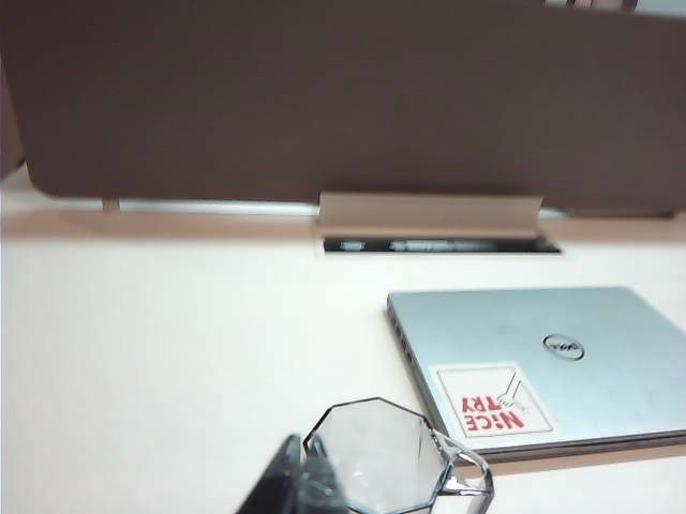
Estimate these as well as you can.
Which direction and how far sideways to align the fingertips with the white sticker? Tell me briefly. 5.2 in right, more or less.
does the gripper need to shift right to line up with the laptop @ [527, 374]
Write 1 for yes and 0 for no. 1
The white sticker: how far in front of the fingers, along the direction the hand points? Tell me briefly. About 9.8 in along the axis.
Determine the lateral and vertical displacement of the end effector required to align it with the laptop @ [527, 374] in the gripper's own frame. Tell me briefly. Shift 6.8 in right and 9.4 in down.
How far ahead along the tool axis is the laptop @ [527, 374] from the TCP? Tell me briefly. Estimated 11.3 in.
